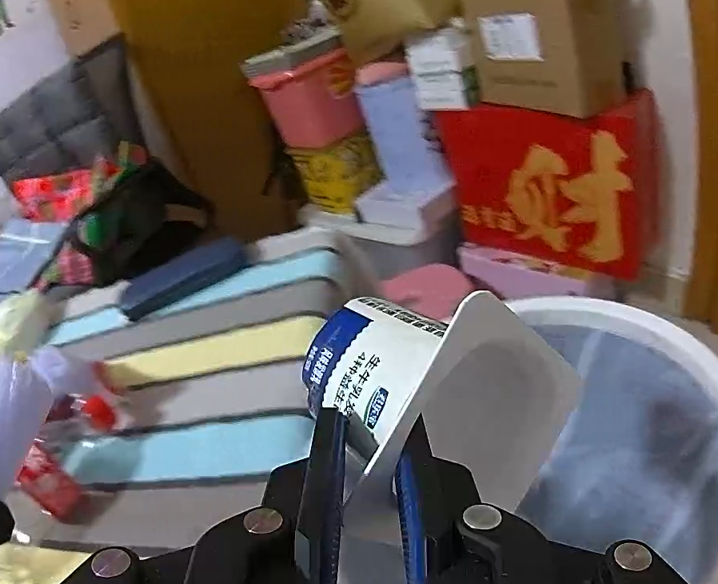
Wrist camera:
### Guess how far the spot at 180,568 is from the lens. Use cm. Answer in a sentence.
From where the picture was taken, the spot at 180,568 is about 6.7 cm away.

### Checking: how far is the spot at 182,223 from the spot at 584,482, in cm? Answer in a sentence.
The vector from the spot at 182,223 to the spot at 584,482 has a length of 96.2 cm.

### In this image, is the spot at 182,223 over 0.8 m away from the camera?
Yes.

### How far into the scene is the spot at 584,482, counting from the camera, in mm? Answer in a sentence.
The spot at 584,482 appears at a camera distance of 316 mm.

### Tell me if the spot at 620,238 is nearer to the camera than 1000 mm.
Yes.

